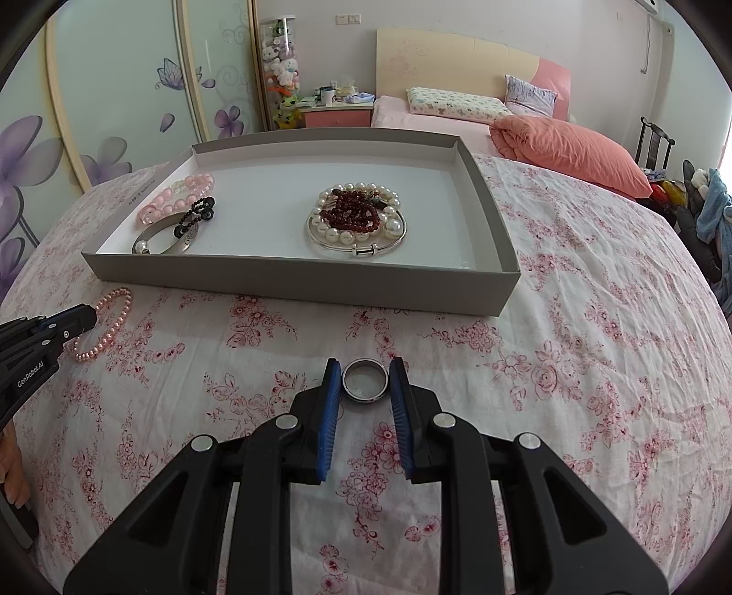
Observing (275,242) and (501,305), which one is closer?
(501,305)

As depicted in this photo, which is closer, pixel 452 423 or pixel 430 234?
pixel 452 423

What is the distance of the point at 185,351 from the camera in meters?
0.134

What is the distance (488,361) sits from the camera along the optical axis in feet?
0.429

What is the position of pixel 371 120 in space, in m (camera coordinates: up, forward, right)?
(1.061, 1.456, 0.038)

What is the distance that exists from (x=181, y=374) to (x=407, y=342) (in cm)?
12.3

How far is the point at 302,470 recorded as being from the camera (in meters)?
0.060

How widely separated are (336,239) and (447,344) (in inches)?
3.78

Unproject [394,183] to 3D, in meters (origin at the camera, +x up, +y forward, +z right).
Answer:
(0.101, 0.238, 0.026)

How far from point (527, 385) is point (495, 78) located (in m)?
2.191

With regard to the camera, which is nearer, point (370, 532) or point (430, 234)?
point (370, 532)

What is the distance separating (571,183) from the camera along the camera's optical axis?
10.96 inches

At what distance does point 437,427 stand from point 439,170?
25.2cm

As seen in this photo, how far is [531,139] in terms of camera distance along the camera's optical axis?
76.6 centimetres

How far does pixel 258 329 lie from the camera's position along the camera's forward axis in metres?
0.144

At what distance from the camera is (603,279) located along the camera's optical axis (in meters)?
0.167

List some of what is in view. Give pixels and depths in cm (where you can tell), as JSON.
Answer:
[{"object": "peach pearl bracelet", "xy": [109, 325]}, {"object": "silver ring", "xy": [366, 380]}, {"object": "grey cardboard tray", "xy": [298, 279], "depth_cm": 13.8}]

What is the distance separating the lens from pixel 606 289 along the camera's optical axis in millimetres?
161
